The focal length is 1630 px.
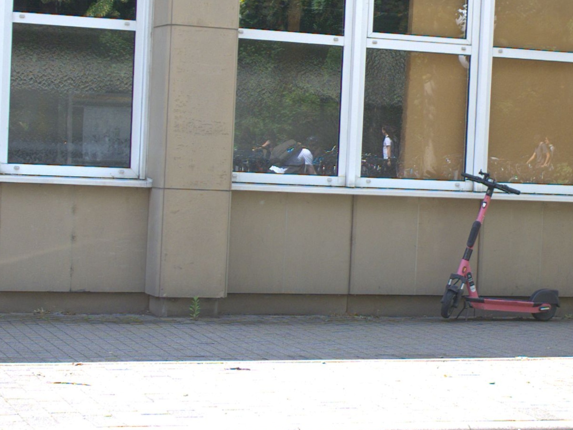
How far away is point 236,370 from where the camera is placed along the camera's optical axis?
35.1 ft

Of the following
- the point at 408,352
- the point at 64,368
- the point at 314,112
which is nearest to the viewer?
the point at 64,368

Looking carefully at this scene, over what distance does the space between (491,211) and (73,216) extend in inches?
136

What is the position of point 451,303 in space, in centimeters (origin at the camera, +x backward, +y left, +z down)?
(-1365, -138, 74)

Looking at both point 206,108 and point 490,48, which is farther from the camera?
point 490,48

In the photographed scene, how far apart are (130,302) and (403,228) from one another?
238cm

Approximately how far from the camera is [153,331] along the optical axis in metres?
12.3

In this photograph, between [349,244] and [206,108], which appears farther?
[349,244]

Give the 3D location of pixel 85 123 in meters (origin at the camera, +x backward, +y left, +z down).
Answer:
(-13.84, 1.70, -0.77)

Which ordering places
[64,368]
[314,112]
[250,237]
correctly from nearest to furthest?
[64,368]
[250,237]
[314,112]

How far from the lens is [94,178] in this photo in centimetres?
1271

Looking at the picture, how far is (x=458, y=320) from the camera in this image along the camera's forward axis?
13342 millimetres

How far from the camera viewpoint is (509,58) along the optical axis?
13882mm

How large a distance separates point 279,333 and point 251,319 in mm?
602

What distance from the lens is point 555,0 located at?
14.1 m

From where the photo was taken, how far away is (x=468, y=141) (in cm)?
1391

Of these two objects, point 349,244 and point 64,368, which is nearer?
point 64,368

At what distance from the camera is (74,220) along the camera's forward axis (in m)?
12.6

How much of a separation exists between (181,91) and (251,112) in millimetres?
872

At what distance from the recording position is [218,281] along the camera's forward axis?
12.6 metres

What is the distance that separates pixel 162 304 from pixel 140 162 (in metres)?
1.12

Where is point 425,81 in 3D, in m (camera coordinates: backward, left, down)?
(-13.76, -1.18, -1.12)

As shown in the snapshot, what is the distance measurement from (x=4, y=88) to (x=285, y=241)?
253 cm
